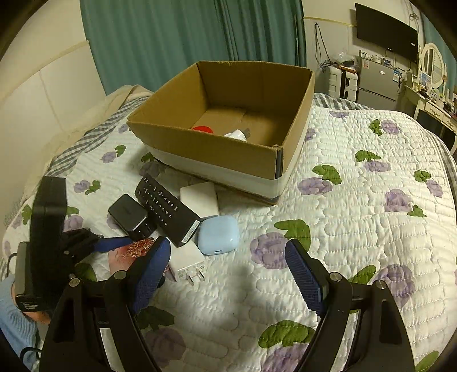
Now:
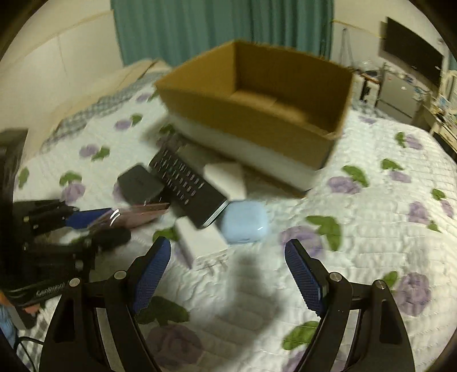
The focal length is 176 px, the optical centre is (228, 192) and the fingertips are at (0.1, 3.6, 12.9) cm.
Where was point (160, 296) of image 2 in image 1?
[152, 306]
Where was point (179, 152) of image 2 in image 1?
[159, 178]
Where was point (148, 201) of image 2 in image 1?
[137, 225]
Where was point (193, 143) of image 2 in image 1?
[171, 168]
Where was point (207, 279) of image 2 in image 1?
[189, 288]
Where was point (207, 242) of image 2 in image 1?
[186, 257]
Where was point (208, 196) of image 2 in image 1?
[183, 216]
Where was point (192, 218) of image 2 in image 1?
[172, 238]
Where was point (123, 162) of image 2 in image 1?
[112, 193]
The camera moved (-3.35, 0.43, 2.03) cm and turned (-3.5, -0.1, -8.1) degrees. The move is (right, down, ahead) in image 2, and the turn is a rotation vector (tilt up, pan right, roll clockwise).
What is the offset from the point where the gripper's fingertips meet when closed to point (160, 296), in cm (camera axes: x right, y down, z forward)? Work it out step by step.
Match in image 1: (152, 306)
Lens distortion: too large to triangulate
Depth ≈ 12.5 cm
Right of the camera ≈ -5.9 cm
Down from the camera ≈ 9.0 cm
Offset = (right, down, depth) − fingertips = (-5.9, 9.0, 12.5) − (0.1, 3.6, 12.9) = (-6.0, 5.4, -0.4) cm
Between the fingers? no
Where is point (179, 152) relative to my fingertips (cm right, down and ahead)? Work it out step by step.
Match in image 1: (159, 178)
Lens distortion: too large to triangulate
Depth ≈ 26.1 cm
Right of the camera ≈ -7.6 cm
Down from the camera ≈ -6.1 cm
Offset = (right, down, depth) − fingertips = (-7.6, -6.1, 26.1) − (0.1, 3.6, 12.9) = (-7.7, -9.7, 13.2) cm
Between the fingers? no
